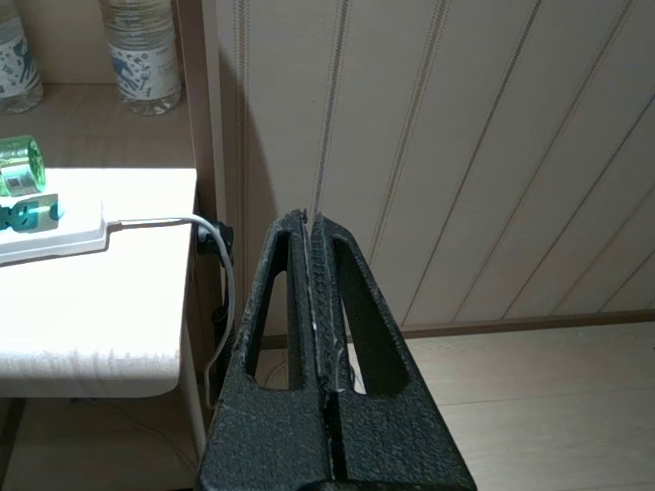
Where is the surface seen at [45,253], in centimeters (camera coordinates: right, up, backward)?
(-23.0, -0.7, -39.7)

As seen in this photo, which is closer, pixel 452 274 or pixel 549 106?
pixel 549 106

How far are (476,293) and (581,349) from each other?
318mm

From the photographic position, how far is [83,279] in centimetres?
39.6

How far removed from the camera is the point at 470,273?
117.9 centimetres

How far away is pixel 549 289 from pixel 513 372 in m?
0.21

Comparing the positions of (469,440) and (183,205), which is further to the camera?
(469,440)

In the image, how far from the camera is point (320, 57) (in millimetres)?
684

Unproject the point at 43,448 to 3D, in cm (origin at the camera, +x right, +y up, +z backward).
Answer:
(-60.4, -43.2, -102.4)

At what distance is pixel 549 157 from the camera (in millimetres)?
906

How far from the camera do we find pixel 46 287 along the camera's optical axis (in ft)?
1.27

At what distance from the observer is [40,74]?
57.7 centimetres

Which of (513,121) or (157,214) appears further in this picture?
(513,121)

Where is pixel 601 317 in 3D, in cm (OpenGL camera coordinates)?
(69.1, -18.3, -140.4)

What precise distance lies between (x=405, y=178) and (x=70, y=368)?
2.124 ft

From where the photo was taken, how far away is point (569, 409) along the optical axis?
1.23 meters

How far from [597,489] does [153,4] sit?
1224mm

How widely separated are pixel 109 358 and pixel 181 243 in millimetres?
112

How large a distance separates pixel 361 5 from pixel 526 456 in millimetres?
985

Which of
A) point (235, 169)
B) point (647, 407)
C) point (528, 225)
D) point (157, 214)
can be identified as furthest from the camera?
point (647, 407)

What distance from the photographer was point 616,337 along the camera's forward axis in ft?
4.48

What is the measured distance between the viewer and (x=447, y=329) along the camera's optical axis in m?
1.36

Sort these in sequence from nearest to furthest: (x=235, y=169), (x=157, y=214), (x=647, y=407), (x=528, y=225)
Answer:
(x=157, y=214) < (x=235, y=169) < (x=528, y=225) < (x=647, y=407)
